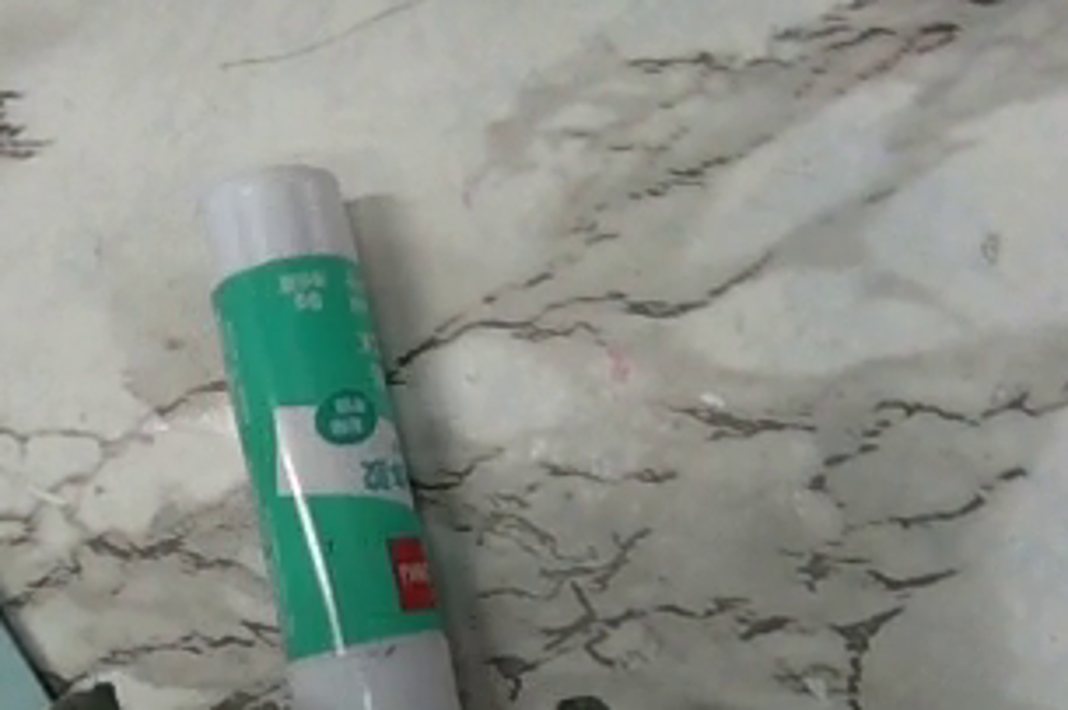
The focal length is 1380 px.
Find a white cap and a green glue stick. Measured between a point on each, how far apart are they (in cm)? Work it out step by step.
White cap: at (264, 215), depth ≈ 17.0 cm
Green glue stick: at (351, 564), depth ≈ 16.3 cm
Offset across the image ≈ 4.5 cm
Depth offset = 17.0 - 16.3 = 0.7 cm
Total distance = √(offset across the image² + depth offset²) = √(4.5² + 0.7²) = 4.6 cm
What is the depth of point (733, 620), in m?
0.161
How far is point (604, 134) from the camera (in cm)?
16.8
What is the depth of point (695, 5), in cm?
16.3
